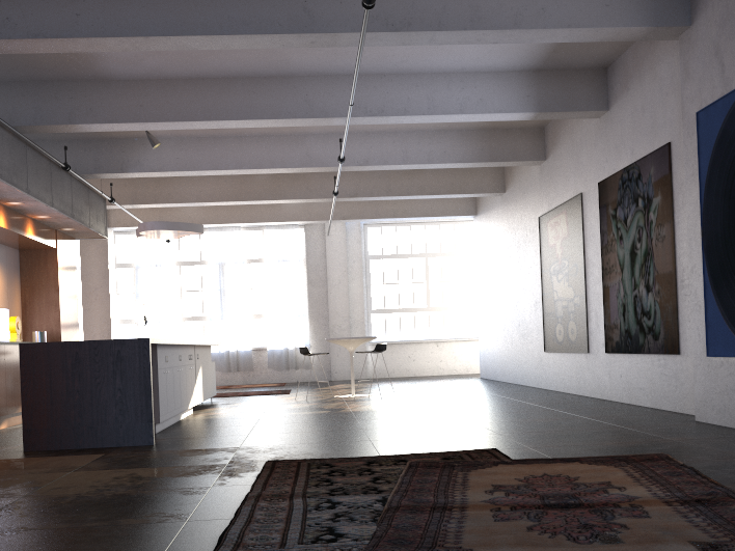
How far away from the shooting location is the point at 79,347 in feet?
26.8

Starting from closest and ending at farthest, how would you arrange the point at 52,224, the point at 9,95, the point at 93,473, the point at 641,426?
the point at 93,473
the point at 641,426
the point at 9,95
the point at 52,224

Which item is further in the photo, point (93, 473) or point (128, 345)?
point (128, 345)

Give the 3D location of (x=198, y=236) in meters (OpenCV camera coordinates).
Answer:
(-4.03, -0.93, 22.13)

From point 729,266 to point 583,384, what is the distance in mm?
5052

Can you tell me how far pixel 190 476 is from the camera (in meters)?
5.94

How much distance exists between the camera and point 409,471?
18.2 ft

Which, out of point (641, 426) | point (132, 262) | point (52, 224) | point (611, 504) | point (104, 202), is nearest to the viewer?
point (611, 504)

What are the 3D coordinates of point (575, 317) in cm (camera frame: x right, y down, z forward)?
(285, 57, 1257)

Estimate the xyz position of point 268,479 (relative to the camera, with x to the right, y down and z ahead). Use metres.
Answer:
(-0.60, 1.24, 5.51)

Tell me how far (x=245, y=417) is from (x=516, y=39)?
17.8 feet

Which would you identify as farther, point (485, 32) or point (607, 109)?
point (607, 109)

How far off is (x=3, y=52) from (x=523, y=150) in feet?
26.3

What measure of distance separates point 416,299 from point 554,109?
11.8 metres

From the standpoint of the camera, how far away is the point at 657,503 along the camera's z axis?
160 inches

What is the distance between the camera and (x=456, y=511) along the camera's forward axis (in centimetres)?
414

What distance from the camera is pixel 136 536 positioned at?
13.2 ft

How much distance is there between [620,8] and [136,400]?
5.46m

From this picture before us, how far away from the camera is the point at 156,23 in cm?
788

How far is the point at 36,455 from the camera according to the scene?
7734 millimetres

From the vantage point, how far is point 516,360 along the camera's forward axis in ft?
53.4

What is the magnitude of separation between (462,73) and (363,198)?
6.02m
